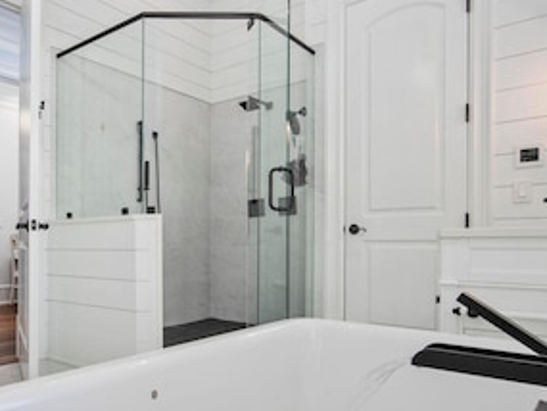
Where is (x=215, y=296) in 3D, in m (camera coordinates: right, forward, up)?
(-0.51, 3.89, -0.77)

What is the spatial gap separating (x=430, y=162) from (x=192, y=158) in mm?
1767

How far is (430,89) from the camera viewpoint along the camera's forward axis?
298 cm

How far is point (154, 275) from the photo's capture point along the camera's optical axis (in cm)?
223

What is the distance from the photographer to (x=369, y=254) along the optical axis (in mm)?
3018

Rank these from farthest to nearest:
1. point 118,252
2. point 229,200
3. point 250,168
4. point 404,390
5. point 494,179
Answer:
1. point 229,200
2. point 250,168
3. point 494,179
4. point 118,252
5. point 404,390

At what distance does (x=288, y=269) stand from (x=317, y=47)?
1.47 m

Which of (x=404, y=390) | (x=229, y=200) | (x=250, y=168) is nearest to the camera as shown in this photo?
(x=404, y=390)

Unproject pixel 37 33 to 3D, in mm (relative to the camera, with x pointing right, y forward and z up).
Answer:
(-1121, 2105, 813)

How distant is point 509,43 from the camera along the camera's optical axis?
110 inches

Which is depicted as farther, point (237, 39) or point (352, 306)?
point (237, 39)

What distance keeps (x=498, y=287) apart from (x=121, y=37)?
97.2 inches

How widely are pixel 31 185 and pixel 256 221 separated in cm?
149

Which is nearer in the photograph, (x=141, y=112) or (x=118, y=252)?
(x=118, y=252)

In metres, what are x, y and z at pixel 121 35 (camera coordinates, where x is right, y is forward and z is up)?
(-1.00, 2.99, 1.08)

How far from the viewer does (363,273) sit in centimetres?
300

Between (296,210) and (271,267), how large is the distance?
0.42 m

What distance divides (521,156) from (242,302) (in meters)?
2.02

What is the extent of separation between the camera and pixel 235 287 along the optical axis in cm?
380

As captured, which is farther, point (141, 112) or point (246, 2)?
point (246, 2)

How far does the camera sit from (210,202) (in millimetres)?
3963

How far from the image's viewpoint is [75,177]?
2.90 m

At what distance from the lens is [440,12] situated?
3.02 meters
